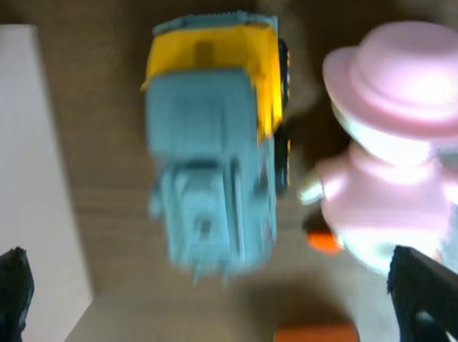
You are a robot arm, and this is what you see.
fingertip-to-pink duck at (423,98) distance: 96 millimeters
